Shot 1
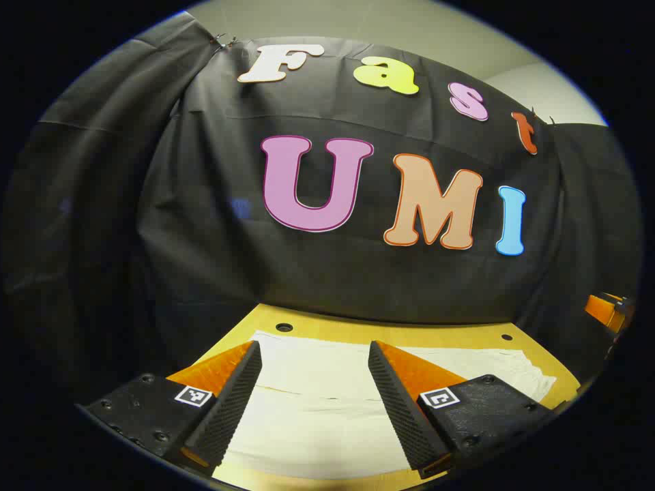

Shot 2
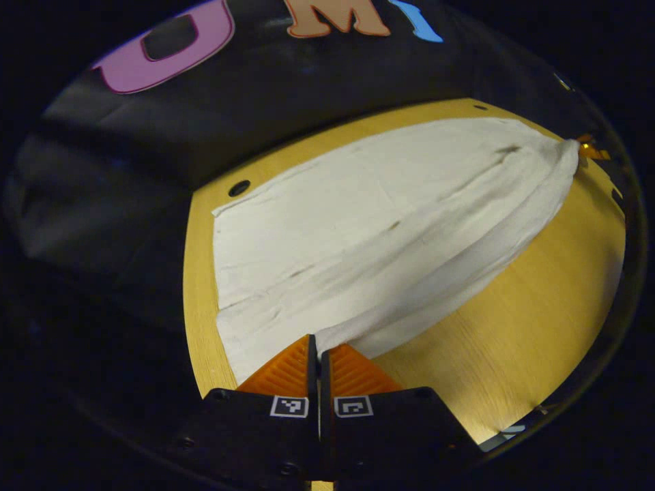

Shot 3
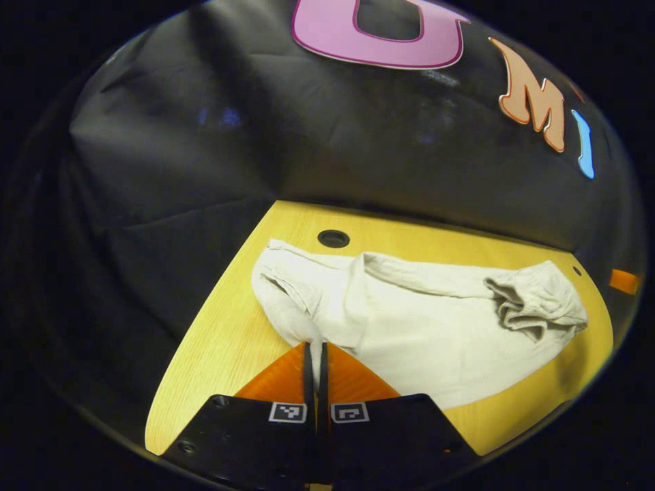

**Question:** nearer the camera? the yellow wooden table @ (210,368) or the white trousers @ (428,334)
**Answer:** yellow wooden table

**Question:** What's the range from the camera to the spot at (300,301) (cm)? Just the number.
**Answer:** 21.5

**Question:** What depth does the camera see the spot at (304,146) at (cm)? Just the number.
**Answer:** 34.2

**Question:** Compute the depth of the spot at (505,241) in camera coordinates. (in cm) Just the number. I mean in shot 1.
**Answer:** 58.1

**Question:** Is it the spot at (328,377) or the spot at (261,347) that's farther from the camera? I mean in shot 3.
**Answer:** spot at (261,347)

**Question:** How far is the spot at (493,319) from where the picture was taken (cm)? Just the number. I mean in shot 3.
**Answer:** 22.1

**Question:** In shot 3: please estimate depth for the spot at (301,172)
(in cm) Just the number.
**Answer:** 38.1

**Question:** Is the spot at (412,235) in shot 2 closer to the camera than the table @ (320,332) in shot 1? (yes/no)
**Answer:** yes

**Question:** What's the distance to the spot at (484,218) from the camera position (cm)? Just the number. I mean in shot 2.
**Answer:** 22.3

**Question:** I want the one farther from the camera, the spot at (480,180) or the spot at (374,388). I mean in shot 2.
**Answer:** spot at (480,180)

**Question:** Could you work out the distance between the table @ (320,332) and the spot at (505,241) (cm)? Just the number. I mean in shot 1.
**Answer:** 72.1

